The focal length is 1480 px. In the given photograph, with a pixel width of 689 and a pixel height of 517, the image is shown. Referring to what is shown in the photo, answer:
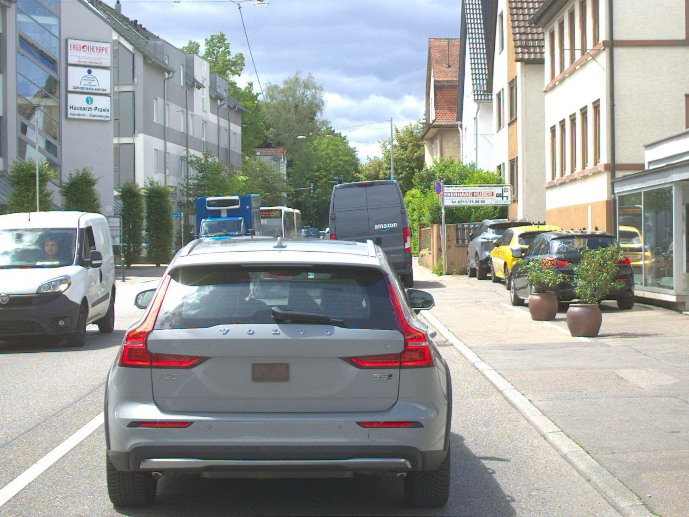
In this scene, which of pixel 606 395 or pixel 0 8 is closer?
pixel 606 395

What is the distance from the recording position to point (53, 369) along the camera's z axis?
653 inches

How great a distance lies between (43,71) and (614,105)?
34064mm

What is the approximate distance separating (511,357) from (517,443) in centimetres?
702

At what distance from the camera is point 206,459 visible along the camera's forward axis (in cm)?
711

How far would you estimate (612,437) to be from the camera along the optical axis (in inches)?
428

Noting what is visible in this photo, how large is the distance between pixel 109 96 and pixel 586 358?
44.4 meters

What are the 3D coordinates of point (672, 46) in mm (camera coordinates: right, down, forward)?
(7656, -4902, 34390)

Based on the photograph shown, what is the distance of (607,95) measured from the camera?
36.2 meters

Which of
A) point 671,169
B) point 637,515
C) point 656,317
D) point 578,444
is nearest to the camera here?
point 637,515

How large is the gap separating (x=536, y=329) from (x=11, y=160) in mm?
38731

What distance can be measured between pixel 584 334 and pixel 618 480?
1193 centimetres

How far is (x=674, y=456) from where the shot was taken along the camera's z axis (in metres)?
9.93

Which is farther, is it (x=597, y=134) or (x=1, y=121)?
(x=1, y=121)

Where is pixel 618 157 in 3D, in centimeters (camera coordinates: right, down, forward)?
(645, -236, 3476)

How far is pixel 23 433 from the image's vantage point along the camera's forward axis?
1123cm

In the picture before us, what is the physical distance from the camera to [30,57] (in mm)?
57525

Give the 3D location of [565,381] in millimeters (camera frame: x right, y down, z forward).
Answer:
(2250, 1244, 15004)

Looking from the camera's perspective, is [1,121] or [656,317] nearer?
[656,317]

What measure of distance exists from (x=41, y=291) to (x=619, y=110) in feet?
61.6

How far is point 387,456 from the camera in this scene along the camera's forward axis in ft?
23.3

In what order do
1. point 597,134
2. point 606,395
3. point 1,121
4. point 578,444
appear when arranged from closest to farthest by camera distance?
point 578,444
point 606,395
point 597,134
point 1,121

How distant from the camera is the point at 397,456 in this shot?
709 cm
